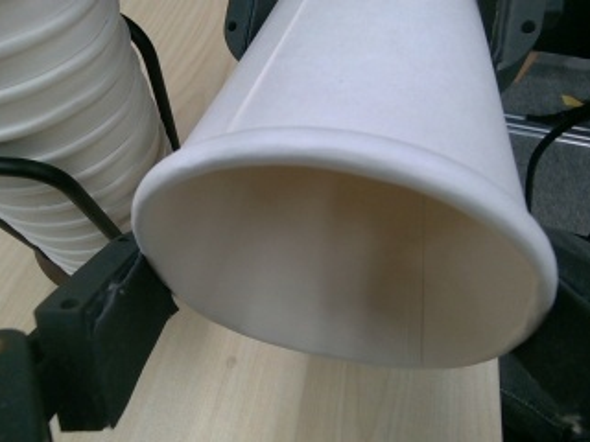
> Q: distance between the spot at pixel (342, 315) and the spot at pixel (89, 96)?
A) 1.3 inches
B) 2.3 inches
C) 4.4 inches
C)
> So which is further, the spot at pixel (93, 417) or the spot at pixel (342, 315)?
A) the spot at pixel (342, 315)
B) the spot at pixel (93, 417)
A)
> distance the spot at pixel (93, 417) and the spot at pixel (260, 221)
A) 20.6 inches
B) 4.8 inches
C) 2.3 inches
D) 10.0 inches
C)
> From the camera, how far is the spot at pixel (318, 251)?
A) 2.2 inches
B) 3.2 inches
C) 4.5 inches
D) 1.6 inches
C)
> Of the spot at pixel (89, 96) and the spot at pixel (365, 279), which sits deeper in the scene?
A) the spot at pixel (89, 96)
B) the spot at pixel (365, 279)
A)
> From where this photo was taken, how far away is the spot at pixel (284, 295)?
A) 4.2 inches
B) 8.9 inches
A)
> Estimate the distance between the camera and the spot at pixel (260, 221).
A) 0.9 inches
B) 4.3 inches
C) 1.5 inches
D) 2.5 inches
B)
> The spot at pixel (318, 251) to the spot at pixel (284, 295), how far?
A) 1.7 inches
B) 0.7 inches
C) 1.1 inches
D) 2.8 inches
B)
